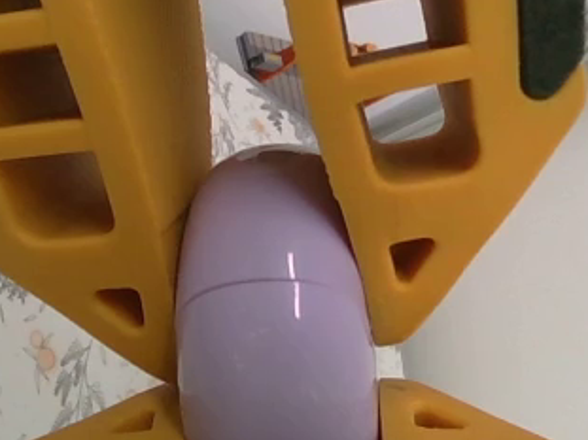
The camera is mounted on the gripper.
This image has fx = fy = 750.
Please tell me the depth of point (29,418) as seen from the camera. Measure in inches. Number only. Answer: 14.6
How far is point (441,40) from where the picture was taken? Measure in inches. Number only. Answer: 2.9
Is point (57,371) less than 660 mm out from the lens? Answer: Yes.
